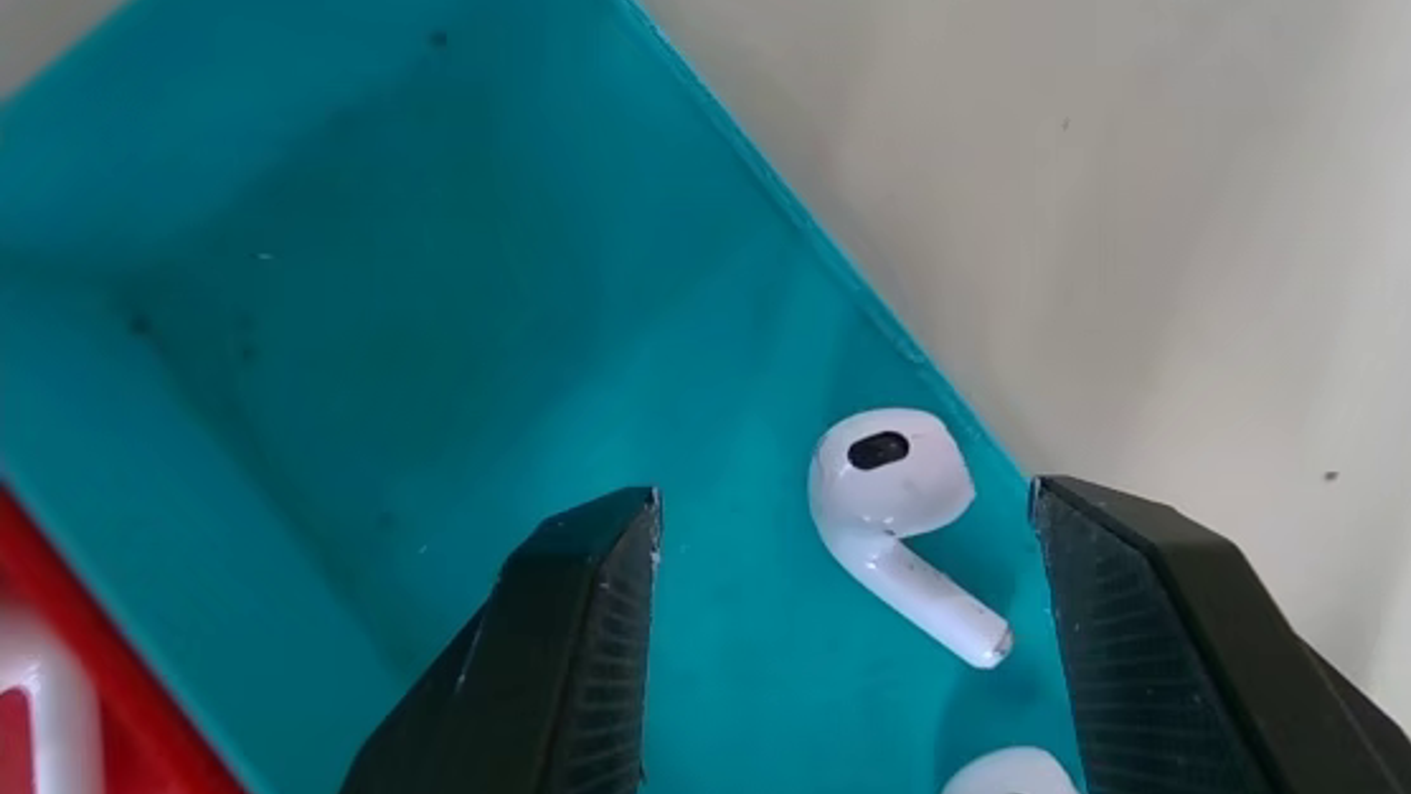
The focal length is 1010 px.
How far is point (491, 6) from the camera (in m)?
0.122
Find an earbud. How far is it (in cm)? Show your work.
Pixel: (889, 480)
Endpoints: (869, 411), (926, 632)
Span in pixels = sqrt((926 - 869)^2 + (632 - 411)^2) = 228 px
Actual span: about 2.5 cm
Depth = focal length * actual span / span in pixels = 1010 * 2.5 / 228 = 11.1 cm
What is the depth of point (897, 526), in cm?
10.8
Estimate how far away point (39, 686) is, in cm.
11.4
